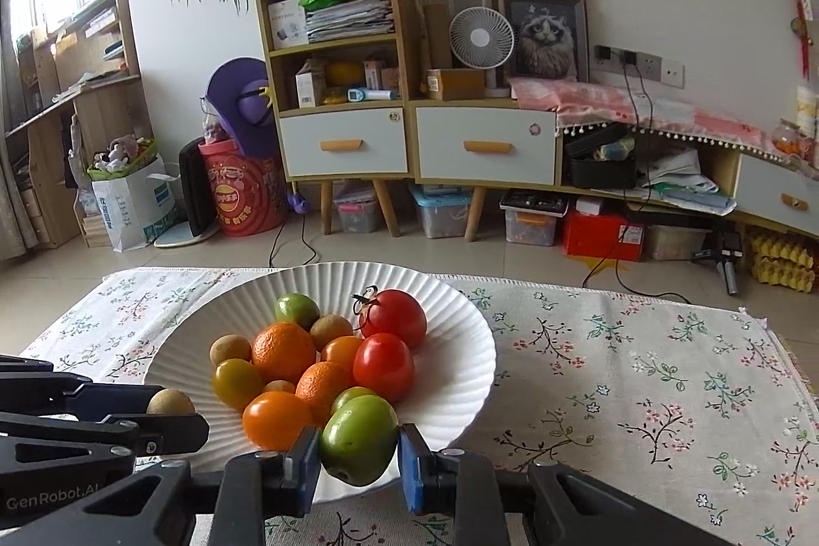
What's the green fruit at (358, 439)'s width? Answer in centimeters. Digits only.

2.3

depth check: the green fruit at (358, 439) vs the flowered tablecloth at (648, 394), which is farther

flowered tablecloth

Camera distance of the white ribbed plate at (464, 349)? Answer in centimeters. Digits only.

23.9

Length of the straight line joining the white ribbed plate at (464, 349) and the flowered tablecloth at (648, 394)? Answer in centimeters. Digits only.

13.3

